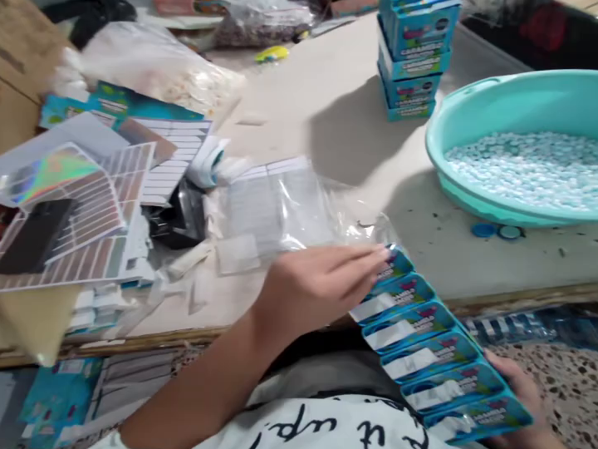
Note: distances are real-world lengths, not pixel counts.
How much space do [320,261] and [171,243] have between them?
1.117 feet

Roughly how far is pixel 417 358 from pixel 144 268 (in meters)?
0.399

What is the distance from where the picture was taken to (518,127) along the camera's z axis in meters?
0.424

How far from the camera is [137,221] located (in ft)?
1.438

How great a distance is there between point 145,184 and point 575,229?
2.147 ft

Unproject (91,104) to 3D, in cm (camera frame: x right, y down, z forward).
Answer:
(-39.5, -30.5, 55.5)

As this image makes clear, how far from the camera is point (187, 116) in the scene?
1.781 feet

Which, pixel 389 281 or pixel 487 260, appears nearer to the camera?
pixel 389 281

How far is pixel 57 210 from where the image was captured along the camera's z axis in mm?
486

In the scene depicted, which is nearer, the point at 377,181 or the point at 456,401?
the point at 456,401

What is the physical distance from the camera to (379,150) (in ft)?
1.606

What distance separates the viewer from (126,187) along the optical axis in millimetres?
475

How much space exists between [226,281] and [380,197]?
30.9 centimetres

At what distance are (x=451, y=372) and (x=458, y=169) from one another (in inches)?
14.02

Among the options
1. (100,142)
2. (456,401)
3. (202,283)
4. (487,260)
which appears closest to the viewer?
(456,401)

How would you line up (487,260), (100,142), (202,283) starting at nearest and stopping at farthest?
(487,260) → (202,283) → (100,142)

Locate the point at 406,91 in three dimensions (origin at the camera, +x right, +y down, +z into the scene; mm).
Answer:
(187, -302, 453)

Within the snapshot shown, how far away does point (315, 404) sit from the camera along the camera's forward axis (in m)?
0.209

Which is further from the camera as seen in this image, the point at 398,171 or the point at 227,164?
the point at 227,164

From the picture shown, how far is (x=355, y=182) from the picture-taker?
461 mm

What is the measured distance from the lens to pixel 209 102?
22.63 inches

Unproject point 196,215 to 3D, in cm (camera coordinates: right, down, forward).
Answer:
(-17.4, -1.9, 47.1)

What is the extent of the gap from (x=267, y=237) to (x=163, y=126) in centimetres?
35.8
